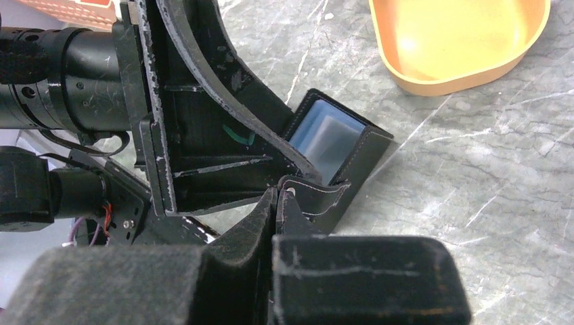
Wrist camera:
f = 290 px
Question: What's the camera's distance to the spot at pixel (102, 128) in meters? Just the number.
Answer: 0.164

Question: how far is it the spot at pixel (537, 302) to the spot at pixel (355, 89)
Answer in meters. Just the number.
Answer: 0.209

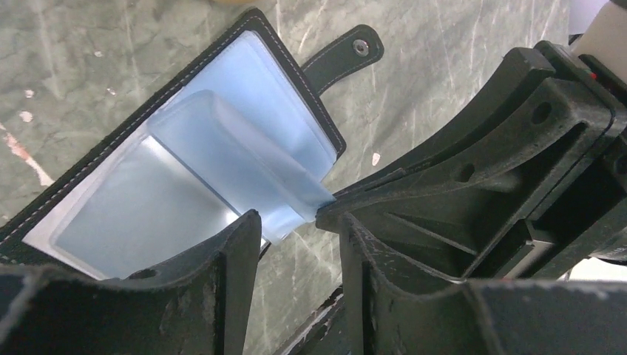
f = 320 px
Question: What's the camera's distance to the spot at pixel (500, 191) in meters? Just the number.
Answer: 0.133

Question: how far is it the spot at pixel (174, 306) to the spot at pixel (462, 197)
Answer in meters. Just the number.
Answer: 0.126

